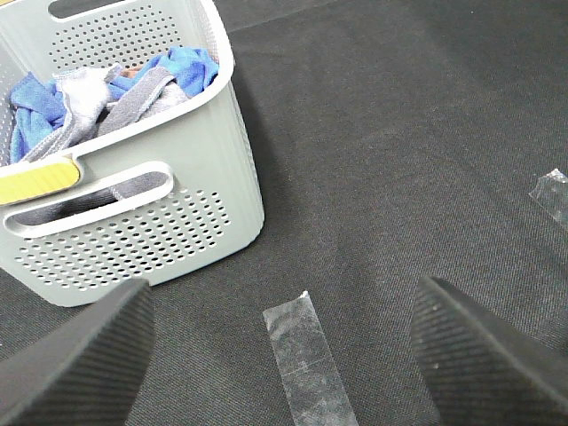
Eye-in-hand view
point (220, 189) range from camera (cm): 36
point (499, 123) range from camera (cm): 49
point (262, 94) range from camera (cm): 59
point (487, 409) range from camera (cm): 8
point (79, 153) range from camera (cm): 28
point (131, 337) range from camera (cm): 10
